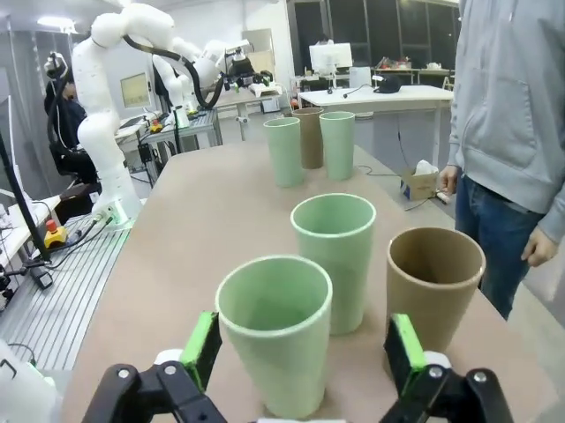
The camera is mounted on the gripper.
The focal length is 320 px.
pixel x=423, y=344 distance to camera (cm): 25.4
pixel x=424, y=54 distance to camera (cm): 556.0
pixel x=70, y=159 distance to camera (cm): 250.3
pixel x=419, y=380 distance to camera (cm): 8.3
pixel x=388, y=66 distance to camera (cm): 546.3
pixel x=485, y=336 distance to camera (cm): 33.2
